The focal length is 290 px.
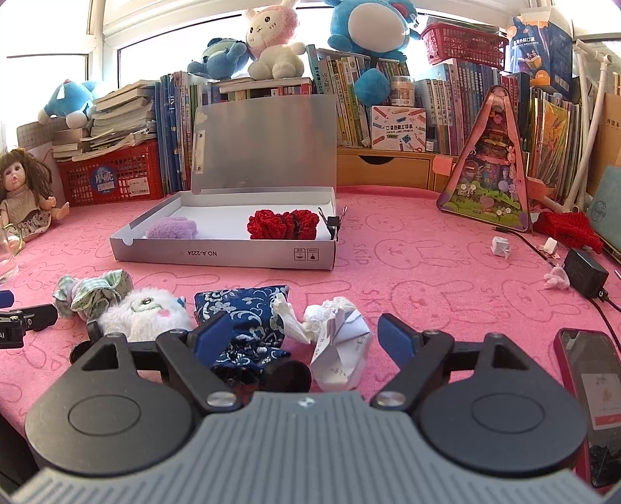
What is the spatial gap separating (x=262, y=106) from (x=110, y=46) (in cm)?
73.1

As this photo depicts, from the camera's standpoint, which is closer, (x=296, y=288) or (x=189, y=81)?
(x=296, y=288)

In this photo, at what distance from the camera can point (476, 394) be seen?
52 mm

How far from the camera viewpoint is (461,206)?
0.47 m

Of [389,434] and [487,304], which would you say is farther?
[487,304]

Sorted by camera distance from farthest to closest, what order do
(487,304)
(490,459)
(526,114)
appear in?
1. (526,114)
2. (487,304)
3. (490,459)

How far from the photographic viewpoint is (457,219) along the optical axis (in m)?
0.46

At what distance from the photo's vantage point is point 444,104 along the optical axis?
520 mm

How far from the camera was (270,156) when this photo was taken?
1.880ft

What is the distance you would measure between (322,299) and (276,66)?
0.53 m

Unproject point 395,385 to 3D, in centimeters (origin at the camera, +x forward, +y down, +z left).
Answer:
(6.2, 3.4, -2.1)

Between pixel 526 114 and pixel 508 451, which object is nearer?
pixel 508 451

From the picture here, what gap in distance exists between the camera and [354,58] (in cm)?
54.7

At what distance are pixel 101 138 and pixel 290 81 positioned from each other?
47.9 cm

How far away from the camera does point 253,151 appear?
57.6 centimetres

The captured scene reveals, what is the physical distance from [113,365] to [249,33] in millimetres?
775

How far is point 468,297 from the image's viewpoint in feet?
0.86

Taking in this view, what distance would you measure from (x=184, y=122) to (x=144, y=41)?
19.34 inches

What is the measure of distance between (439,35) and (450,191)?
0.39 metres

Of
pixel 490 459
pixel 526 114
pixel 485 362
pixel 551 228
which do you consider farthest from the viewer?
pixel 526 114

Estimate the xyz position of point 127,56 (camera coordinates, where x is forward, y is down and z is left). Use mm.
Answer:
(692, -659, 620)

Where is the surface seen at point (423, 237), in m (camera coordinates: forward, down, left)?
(0.396, -0.014, -0.169)

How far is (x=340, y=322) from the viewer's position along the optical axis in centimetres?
15.9
